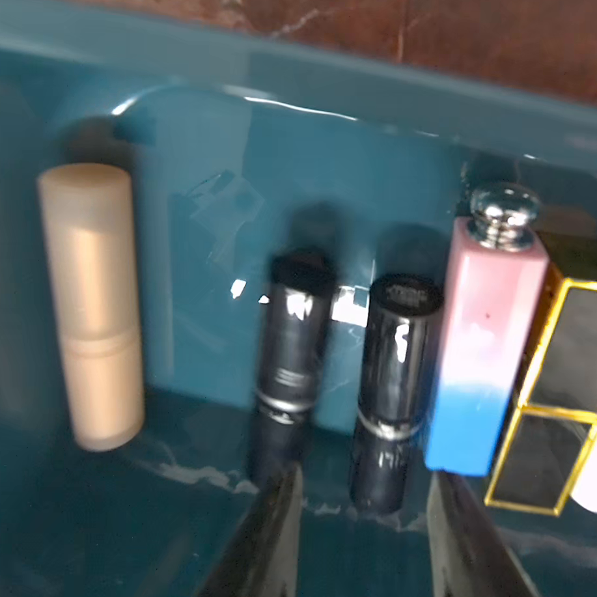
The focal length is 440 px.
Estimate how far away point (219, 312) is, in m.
0.14
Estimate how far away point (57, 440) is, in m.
0.14
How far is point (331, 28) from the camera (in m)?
0.10
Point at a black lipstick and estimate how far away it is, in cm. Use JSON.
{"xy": [391, 388], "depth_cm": 12.0}
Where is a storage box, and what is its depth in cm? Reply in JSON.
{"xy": [360, 74], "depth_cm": 4.4}
